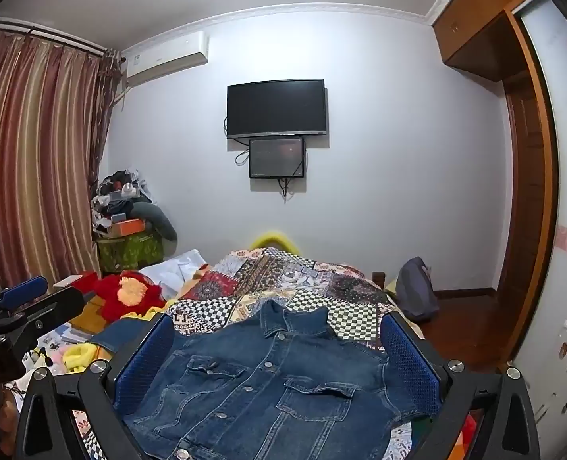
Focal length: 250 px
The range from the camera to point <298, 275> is 1.0 m.
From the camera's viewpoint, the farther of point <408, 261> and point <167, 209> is point <167, 209>.
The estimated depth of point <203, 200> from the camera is 1.9 m.
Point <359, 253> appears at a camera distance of 1.9 m.
